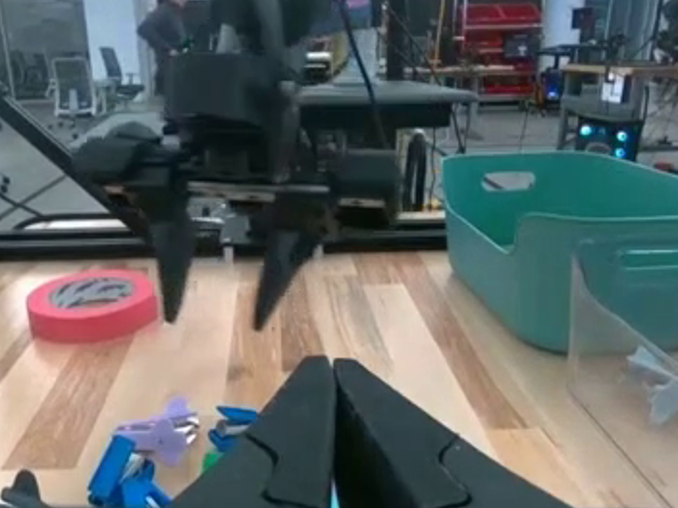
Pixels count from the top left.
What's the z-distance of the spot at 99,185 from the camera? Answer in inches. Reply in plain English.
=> From the lens, the spot at 99,185 is about 14.4 in away.
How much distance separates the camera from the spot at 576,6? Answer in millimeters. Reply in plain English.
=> The z-distance from the camera to the spot at 576,6 is 4725 mm.
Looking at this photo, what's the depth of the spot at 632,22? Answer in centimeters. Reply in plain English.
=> In camera coordinates, the spot at 632,22 has a depth of 472.5 cm.
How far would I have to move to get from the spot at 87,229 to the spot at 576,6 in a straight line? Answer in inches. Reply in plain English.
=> Going straight from the spot at 87,229 to the spot at 576,6 covers 186.7 in.
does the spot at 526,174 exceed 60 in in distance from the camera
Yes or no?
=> No
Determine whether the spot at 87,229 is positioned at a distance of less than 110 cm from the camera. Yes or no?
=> Yes
